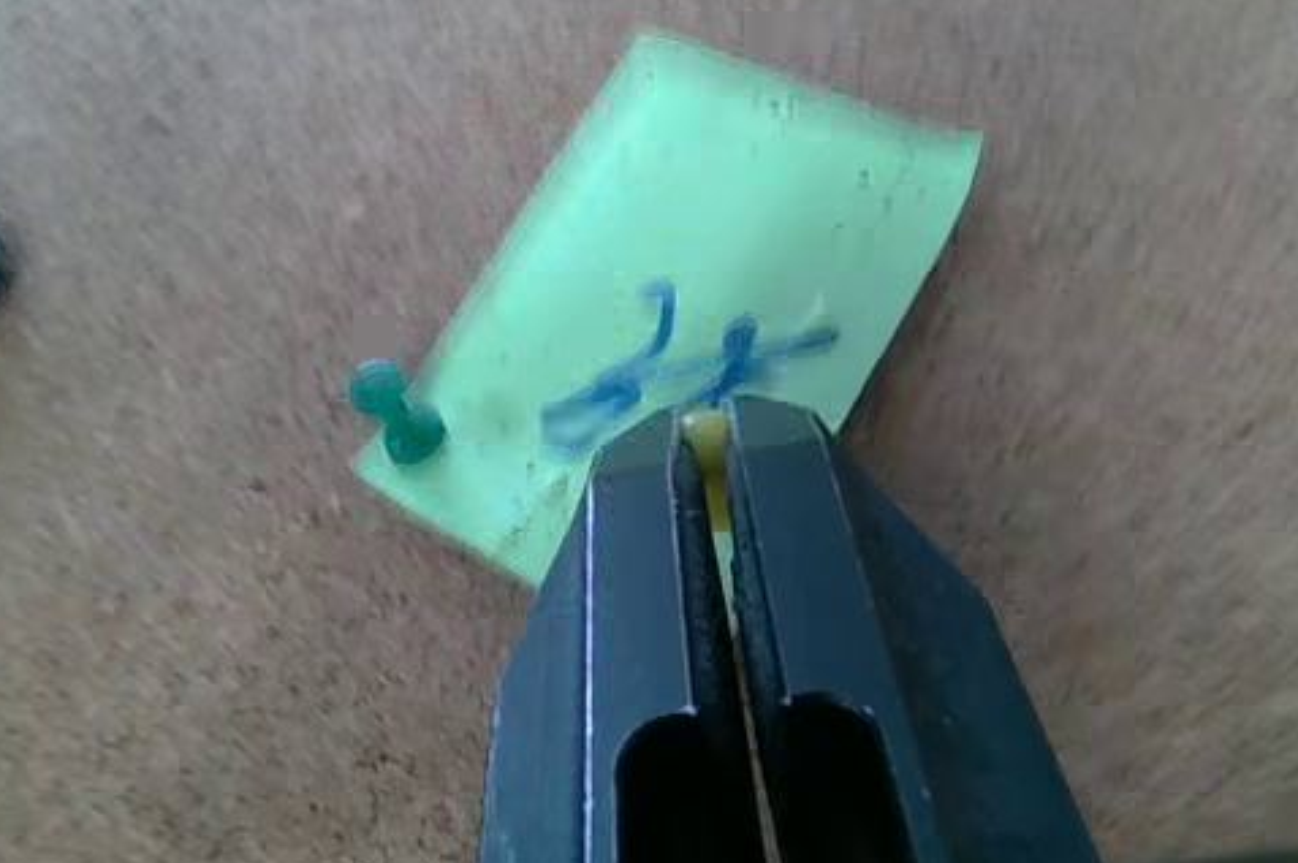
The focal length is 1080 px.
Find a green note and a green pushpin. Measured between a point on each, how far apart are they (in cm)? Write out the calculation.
Green note: pixel (696, 280), depth ≈ 13.5 cm
Green pushpin: pixel (392, 413), depth ≈ 12.7 cm
Gap in the image plane ≈ 4.0 cm
Depth gap = 13.5 − 12.7 = 0.8 cm
Distance = √(gap in the image plane² + depth gap²) = √(4.0² + 0.8²) = 4.1 cm
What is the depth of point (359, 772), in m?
0.115
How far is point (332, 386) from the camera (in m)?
0.139
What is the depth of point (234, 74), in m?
0.171
